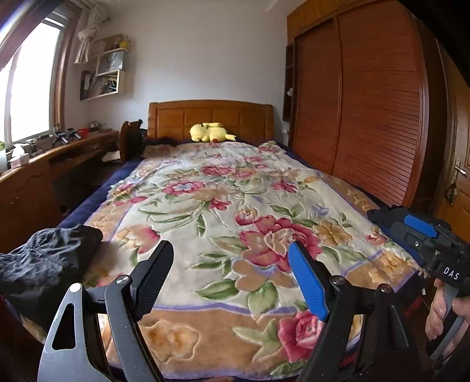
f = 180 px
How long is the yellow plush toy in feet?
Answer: 1.2 ft
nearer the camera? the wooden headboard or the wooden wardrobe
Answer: The wooden wardrobe
